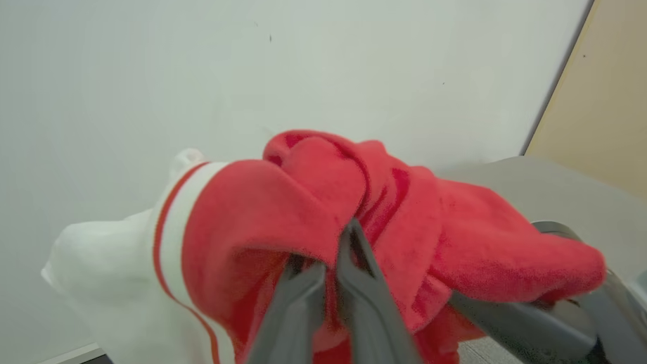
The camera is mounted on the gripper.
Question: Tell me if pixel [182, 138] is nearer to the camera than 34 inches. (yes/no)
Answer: yes

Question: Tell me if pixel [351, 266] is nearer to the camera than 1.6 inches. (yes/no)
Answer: no

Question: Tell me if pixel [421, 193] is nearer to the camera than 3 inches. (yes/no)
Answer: no

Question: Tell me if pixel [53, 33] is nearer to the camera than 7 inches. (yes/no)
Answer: no

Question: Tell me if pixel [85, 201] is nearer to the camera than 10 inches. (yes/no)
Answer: no

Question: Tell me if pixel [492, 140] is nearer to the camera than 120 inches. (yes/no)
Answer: yes

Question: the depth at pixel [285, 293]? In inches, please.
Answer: 3.0

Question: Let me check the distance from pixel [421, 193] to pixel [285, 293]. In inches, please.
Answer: 2.4

